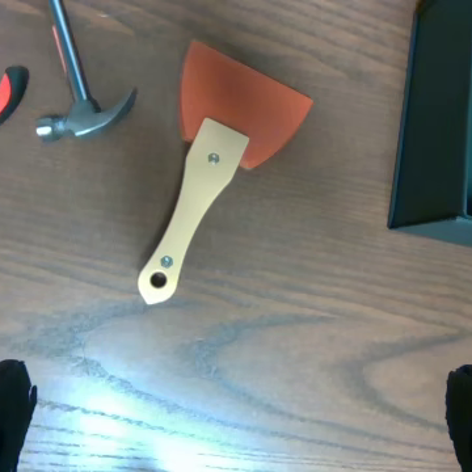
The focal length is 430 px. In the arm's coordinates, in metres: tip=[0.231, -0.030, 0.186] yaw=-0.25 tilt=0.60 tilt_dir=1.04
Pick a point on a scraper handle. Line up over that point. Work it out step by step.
Scraper handle: pixel (215, 155)
Spot straight below the gripper: (184, 319)
Error right in the image ≈ 0.016 m
Error up in the image ≈ 0.109 m
Image right, in the arm's axes = (cos(yaw), sin(yaw)) = (cos(-0.25), sin(-0.25)) = (0.969, -0.247)
Image up, in the arm's axes = (-sin(yaw), cos(yaw)) = (0.247, 0.969)
Move = error right · image right + error up · image up = 0.016 · (0.969, -0.247) + 0.109 · (0.247, 0.969) = (0.042, 0.102) m
Target = tip + move = (0.231, -0.030) + (0.042, 0.102) = (0.273, 0.072) m
Distance to move = √(0.042² + 0.102²) = 0.110 m
Lined up before the move (within 0.02 m)? 0.110 ≥ 0.02, so no
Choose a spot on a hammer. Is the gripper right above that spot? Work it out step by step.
Hammer: pixel (87, 119)
Spot straight below the gripper: (184, 319)
Error right in the image ≈ -0.067 m
Error up in the image ≈ 0.128 m
Image right, in the arm's axes = (cos(yaw), sin(yaw)) = (cos(-0.25), sin(-0.25)) = (0.969, -0.247)
Image up, in the arm's axes = (-sin(yaw), cos(yaw)) = (0.247, 0.969)
Move = error right · image right + error up · image up = -0.067 · (0.969, -0.247) + 0.128 · (0.247, 0.969) = (-0.033, 0.141) m
Target = tip + move = (0.231, -0.030) + (-0.033, 0.141) = (0.198, 0.111) m
Distance to move = √((-0.033)² + 0.141²) = 0.145 m
Lined up (within 0.02 m)? 0.145 ≥ 0.02, so no
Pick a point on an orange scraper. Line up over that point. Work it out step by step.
Orange scraper: pixel (241, 110)
Spot straight below the gripper: (184, 319)
Error right in the image ≈ 0.035 m
Error up in the image ≈ 0.145 m
Image right, in the arm's axes = (cos(yaw), sin(yaw)) = (cos(-0.25), sin(-0.25)) = (0.969, -0.247)
Image up, in the arm's axes = (-sin(yaw), cos(yaw)) = (0.247, 0.969)
Move = error right · image right + error up · image up = 0.035 · (0.969, -0.247) + 0.145 · (0.247, 0.969) = (0.070, 0.132) m
Target = tip + move = (0.231, -0.030) + (0.070, 0.132) = (0.301, 0.102) m
Distance to move = √(0.070² + 0.132²) = 0.149 m
Lined up before the move (within 0.02 m)? 0.149 ≥ 0.02, so no
